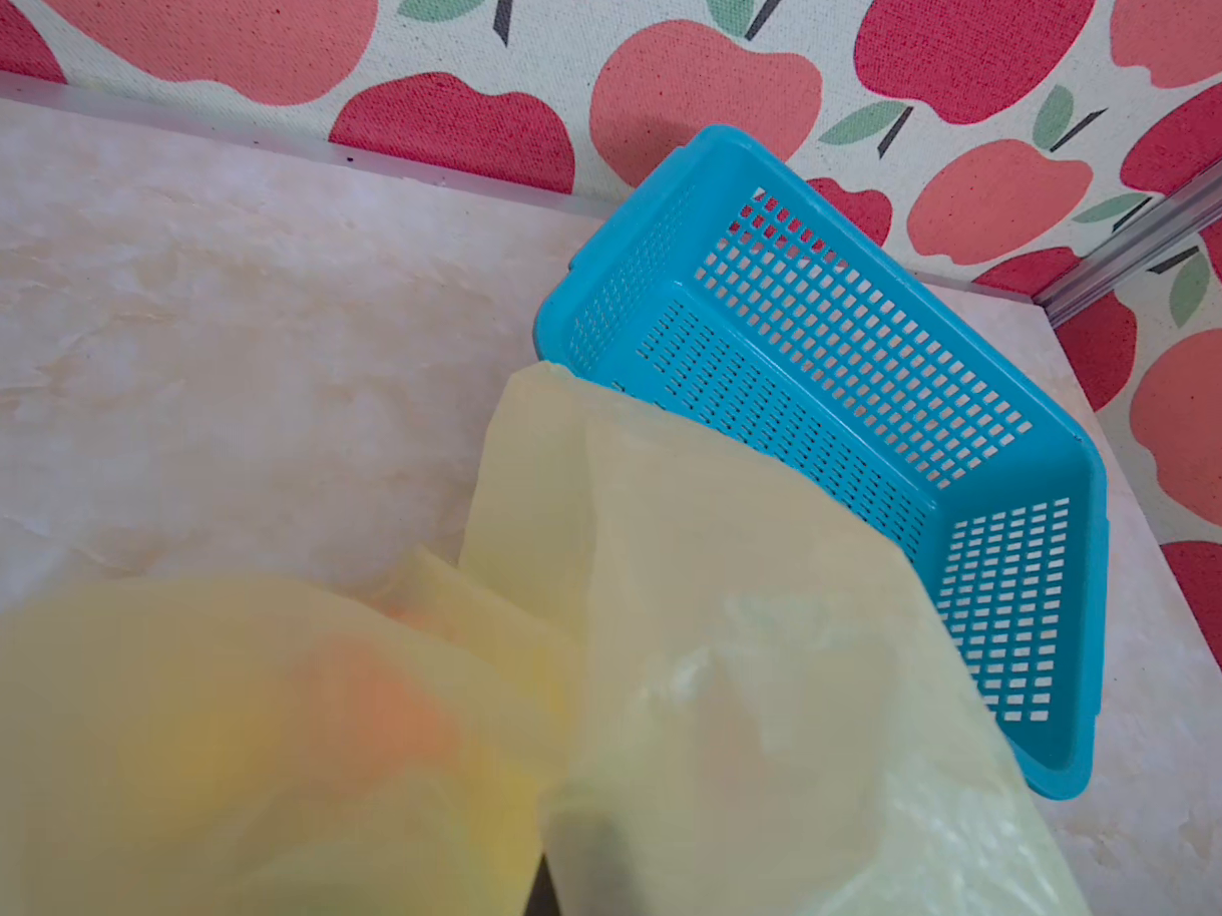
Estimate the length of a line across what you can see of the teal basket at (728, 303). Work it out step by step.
Physical size ≈ 35.9 cm
Opposite edges: (612, 217), (1102, 645)
Size in pixels = √((1102 − 612)² + (645 − 217)²) = 651 px
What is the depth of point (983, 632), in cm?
43.2
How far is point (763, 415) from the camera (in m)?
0.502
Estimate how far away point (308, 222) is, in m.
0.419
